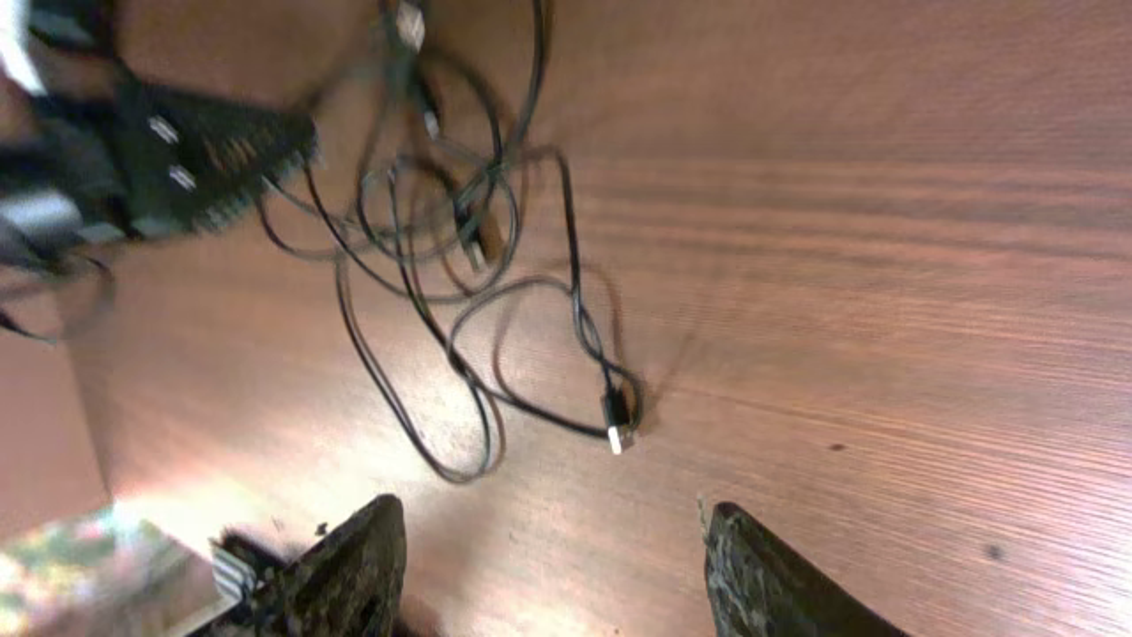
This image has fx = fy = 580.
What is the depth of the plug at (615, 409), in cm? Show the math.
True size: about 3.4 cm
Opposite edges: (612, 387), (623, 450)
Size in the image = sqrt((623 - 612)^2 + (450 - 387)^2) = 64 px
Distance = focal length * true size / size in the image = 580 * 3.4 / 64 = 30.8 cm
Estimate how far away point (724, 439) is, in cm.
27.0
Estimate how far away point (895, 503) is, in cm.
23.3
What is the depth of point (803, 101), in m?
0.220
